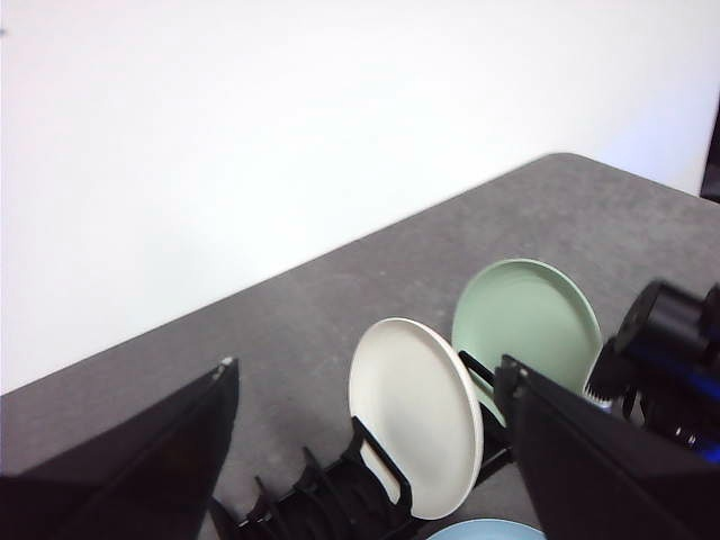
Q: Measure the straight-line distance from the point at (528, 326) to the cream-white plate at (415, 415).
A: I get 17.7 cm.
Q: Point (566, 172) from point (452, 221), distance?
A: roughly 29.6 cm
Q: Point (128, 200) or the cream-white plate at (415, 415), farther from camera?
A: The farther one is point (128, 200).
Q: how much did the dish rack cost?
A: can't tell from the photo
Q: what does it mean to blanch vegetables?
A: boil them briefly, then chill in ice water
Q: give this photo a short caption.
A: plates in a black dish rack
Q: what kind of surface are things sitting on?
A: they're on a dark grey tabletop with a white background behind it.
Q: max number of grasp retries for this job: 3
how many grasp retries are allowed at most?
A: up to 3 grasp retries are allowed.
